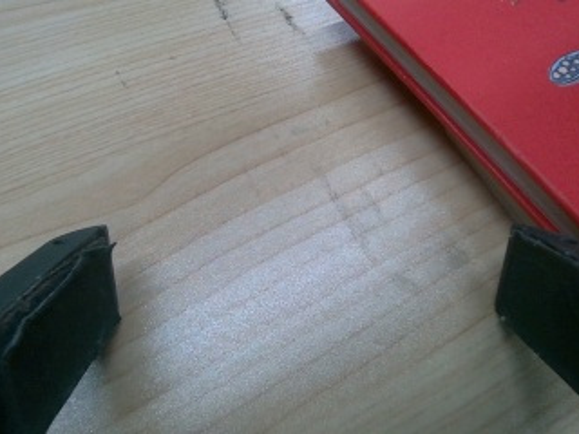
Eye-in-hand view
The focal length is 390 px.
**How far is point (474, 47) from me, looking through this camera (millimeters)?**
109

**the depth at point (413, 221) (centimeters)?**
10.9

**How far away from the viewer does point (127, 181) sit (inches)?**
4.4

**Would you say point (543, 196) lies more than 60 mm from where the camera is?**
yep

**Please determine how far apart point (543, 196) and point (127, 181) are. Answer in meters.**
0.107

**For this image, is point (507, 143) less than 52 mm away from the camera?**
nope

